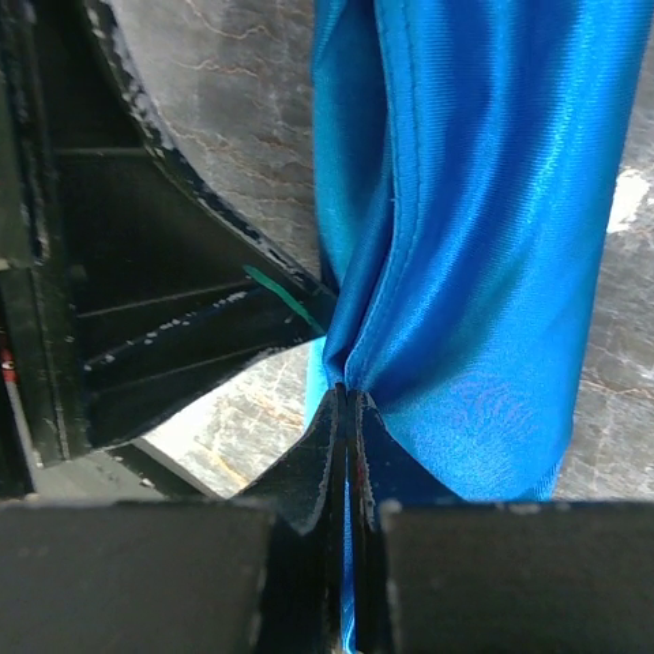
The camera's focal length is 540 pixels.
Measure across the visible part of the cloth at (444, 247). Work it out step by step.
Physical span ≈ 7.5 cm
Edges: (322, 246), (601, 250)
Span in the image = sqrt((601 - 322)^2 + (250 - 246)^2) = 279 px
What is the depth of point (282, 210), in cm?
16.0
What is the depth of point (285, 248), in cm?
16.6
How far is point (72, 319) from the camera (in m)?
0.090
